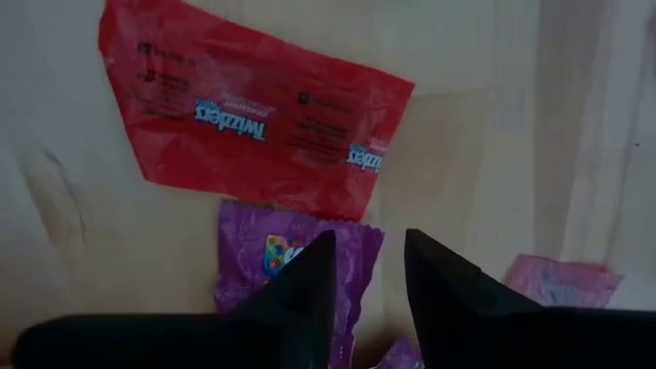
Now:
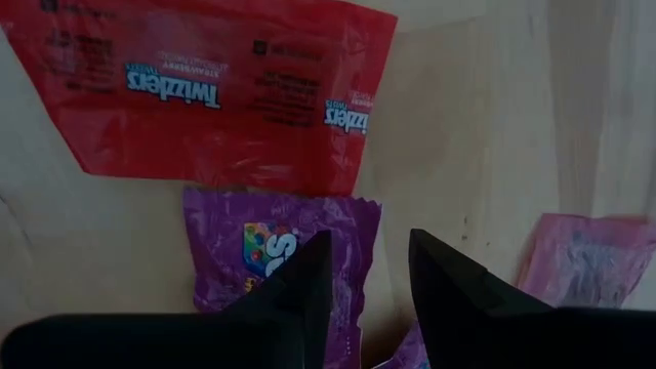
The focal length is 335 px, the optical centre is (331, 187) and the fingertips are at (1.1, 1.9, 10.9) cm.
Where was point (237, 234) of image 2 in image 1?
[260, 243]
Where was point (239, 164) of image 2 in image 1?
[272, 186]
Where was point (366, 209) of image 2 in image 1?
[371, 235]
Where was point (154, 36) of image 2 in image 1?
[222, 80]
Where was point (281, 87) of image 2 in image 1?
[316, 130]
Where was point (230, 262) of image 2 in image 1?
[251, 267]
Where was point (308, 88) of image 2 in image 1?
[337, 133]
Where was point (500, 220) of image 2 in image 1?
[482, 257]
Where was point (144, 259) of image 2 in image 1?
[176, 257]
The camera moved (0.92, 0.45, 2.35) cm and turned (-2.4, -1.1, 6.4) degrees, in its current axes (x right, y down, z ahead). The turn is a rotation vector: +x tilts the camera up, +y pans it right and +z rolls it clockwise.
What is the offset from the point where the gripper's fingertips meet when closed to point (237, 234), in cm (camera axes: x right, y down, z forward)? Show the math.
Same point in image 1: (260, 243)
Lens distortion: small
Without the rotation = (260, 243) rotated by (2.4, 1.1, -6.4) degrees = (273, 236)
Disparity in x = 273 - 237 = 36 px
Pixels from centre = 273 - 331 = -58 px
Depth = (focal length × move right - pixels from centre × move ahead) / disparity = (335 × 0.92 - (-58) × 2.35) / 36 = (308.2 - (-136.3)) / 36 = 444.5 / 36 = 12.3 cm
Right of the camera = (x - centre x) × depth / focal length = (237 - 331) × 12.3 / 335 = -3.5 cm
Down from the camera = (y - centre y) × depth / focal length = (234 - 187) × 12.3 / 335 = 1.7 cm
From the fingertips = (right, down, depth) - fingertips = (-3.5, 1.7, 12.3) - (1.1, 1.9, 10.9) = (-4.6, -0.2, 1.4) cm
Between the fingers? maybe
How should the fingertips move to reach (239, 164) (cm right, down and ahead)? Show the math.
Same point in image 1: (272, 186)
Lens distortion: small
Without the rotation = (272, 186) rotated by (2.4, 1.1, -6.4) degrees = (278, 178)
Disparity in x = 278 - 239 = 39 px
Pixels from centre = 278 - 331 = -53 px
Depth = (focal length × move right - pixels from centre × move ahead) / disparity = (335 × 0.92 - (-53) × 2.35) / 39 = (308.2 - (-124.55)) / 39 = 432.75 / 39 = 11.1 cm
Right of the camera = (x - centre x) × depth / focal length = (239 - 331) × 11.1 / 335 = -3.0 cm
Down from the camera = (y - centre y) × depth / focal length = (164 - 187) × 11.1 / 335 = -0.8 cm
From the fingertips = (right, down, depth) - fingertips = (-3.0, -0.8, 11.1) - (1.1, 1.9, 10.9) = (-4.1, -2.7, 0.2) cm
Between the fingers? no
